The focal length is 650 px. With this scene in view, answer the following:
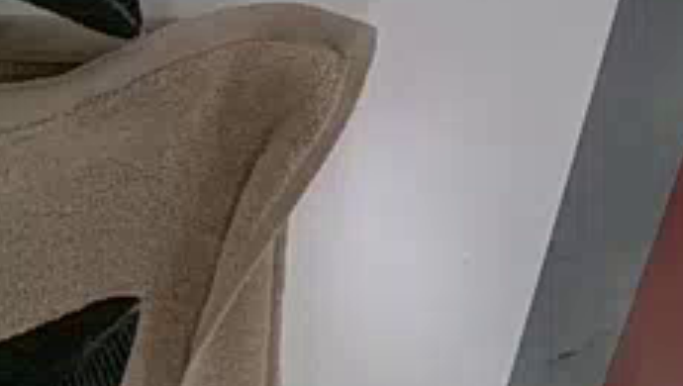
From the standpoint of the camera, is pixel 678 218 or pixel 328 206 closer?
pixel 328 206

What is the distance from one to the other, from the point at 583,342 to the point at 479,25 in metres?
2.078

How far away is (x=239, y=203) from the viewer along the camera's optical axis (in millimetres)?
254

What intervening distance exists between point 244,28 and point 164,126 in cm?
4.6

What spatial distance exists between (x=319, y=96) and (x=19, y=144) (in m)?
0.102

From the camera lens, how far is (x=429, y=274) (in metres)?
0.361

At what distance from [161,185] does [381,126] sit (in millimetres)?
105

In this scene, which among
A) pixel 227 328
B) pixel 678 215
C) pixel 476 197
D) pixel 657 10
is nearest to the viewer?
pixel 227 328

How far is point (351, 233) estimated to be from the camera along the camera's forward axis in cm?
32.1

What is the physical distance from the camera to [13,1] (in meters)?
0.209

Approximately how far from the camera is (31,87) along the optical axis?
211 millimetres

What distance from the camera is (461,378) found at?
16.52 inches

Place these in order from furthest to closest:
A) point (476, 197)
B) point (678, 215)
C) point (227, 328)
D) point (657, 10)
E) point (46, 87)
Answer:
point (678, 215)
point (657, 10)
point (476, 197)
point (227, 328)
point (46, 87)

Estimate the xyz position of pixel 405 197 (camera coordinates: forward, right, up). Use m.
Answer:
(0.327, 0.033, -0.002)

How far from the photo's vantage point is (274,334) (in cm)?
29.8

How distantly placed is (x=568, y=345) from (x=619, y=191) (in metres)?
0.573

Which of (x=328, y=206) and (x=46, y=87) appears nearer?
(x=46, y=87)

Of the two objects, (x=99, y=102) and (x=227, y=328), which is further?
(x=227, y=328)

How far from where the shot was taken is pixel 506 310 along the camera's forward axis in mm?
410

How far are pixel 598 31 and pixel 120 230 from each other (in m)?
0.261

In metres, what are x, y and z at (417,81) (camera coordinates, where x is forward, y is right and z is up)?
(0.298, 0.036, 0.052)

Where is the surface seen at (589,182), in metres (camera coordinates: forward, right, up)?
(1.758, 0.694, 0.030)

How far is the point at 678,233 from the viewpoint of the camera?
2.160m
